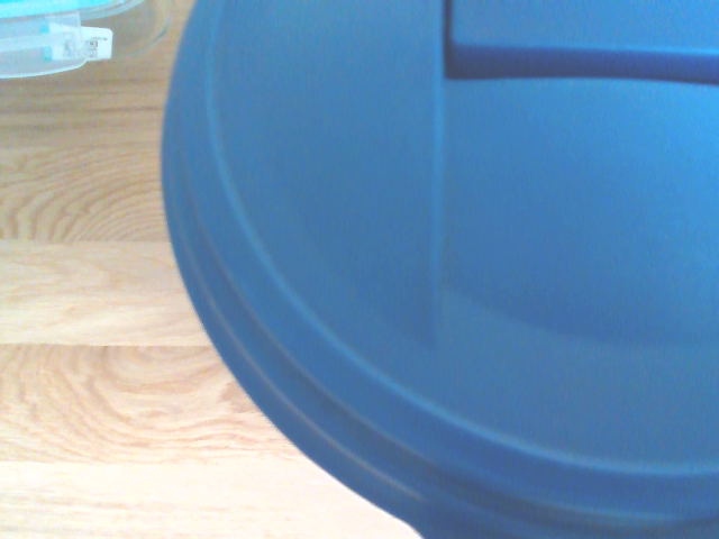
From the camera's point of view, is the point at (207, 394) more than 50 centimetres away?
no
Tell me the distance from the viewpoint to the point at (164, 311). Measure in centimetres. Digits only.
31.2
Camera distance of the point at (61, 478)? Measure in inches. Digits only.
11.3
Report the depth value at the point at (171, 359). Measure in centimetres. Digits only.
30.4
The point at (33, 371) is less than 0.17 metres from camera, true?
no
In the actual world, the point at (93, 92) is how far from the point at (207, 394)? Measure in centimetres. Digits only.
17.0
